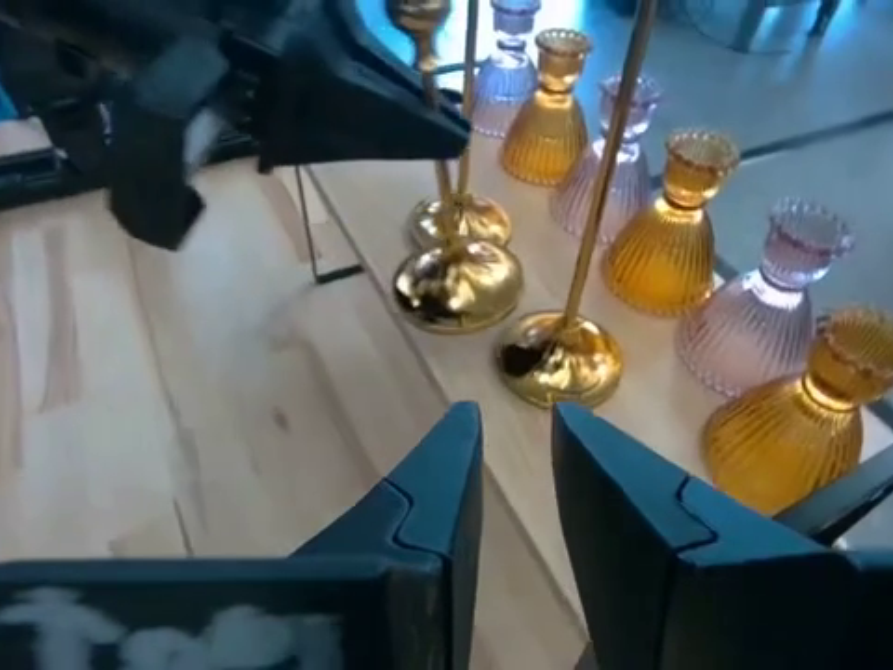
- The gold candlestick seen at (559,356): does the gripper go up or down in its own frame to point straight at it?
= down
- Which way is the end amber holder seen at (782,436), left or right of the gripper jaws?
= right
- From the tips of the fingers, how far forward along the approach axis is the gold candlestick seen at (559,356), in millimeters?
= 189
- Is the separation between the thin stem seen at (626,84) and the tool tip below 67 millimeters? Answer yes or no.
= No
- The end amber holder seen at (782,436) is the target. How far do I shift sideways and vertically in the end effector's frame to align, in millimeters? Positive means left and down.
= (-123, 78)
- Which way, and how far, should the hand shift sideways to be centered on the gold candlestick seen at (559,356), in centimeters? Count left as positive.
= -3.3
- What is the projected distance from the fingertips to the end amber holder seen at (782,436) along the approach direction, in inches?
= 5.2
